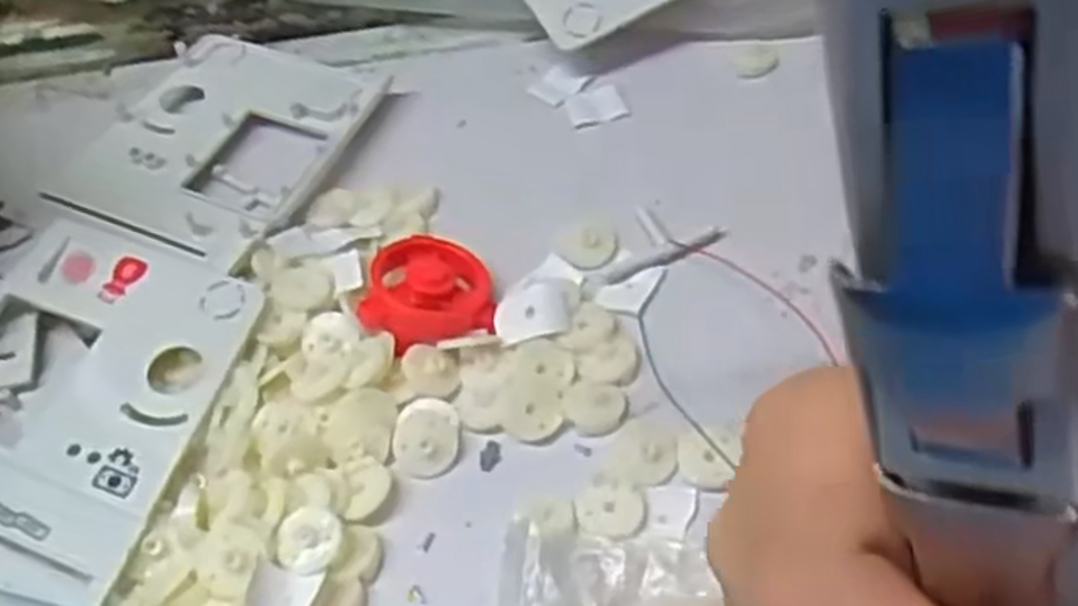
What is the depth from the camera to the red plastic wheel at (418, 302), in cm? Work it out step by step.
Edges: (356, 305), (497, 305)
Physical span parallel to the image plane ~ 5.5 cm
Span in pixels = 497 - 356 = 141 px
Focal length ~ 1080 px
Depth = focal length * physical span / span in pixels = 1080 * 5.5 / 141 = 42.1 cm
